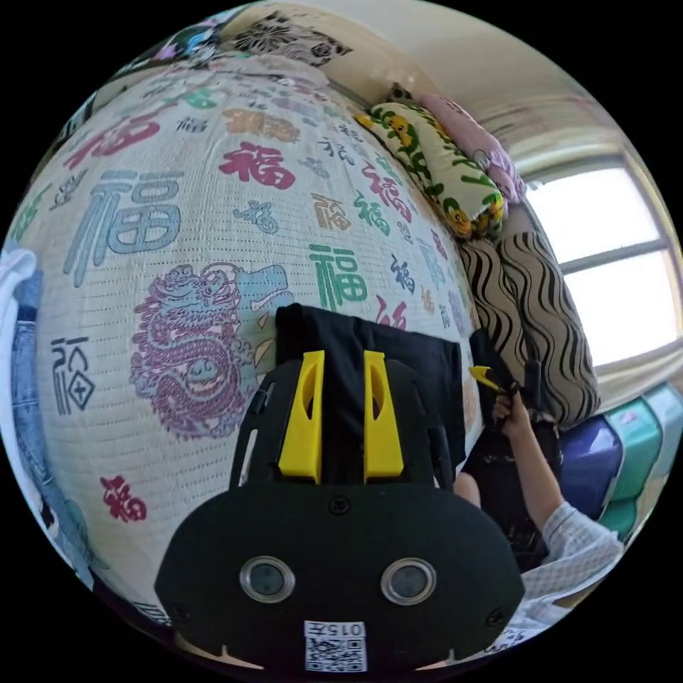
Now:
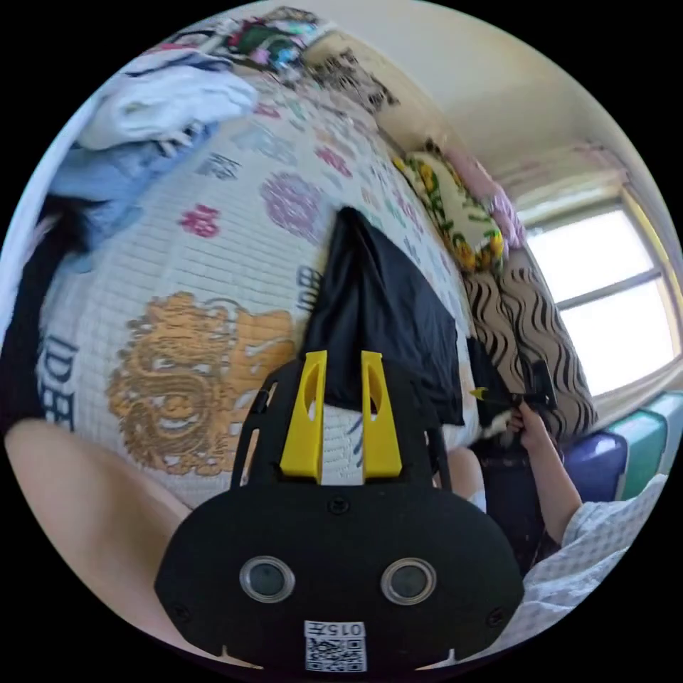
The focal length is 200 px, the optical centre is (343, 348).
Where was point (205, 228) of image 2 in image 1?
[134, 507]
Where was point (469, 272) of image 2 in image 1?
[465, 238]
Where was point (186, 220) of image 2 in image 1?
[113, 508]
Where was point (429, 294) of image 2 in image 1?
[430, 350]
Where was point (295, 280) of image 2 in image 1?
hidden
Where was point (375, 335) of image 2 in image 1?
hidden
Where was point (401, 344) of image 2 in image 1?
hidden
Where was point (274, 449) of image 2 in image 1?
on the gripper
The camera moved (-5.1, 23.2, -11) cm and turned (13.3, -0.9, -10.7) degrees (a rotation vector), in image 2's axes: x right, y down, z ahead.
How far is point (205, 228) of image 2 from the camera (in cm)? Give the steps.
Same point in image 1: (134, 507)
Lens distortion: too large to triangulate
Estimated depth ≈ 15.4 cm
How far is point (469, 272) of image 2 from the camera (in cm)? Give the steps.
Same point in image 1: (465, 238)
Lens distortion: too large to triangulate
Estimated depth ≈ 103.4 cm
